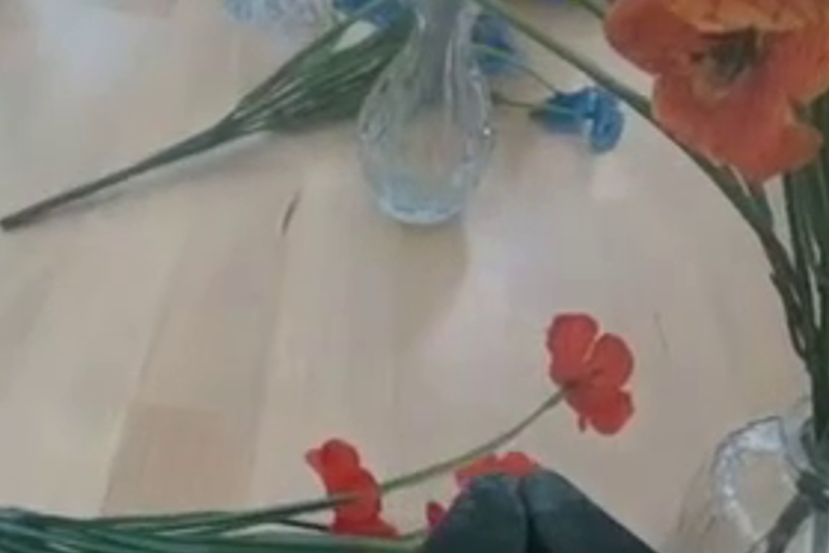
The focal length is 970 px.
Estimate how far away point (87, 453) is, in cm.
33.3
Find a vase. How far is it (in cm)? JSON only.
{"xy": [800, 536], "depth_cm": 24.5}
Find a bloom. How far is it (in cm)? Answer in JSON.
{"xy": [595, 364], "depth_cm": 28.8}
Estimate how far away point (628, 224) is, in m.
0.467
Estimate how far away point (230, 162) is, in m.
0.464
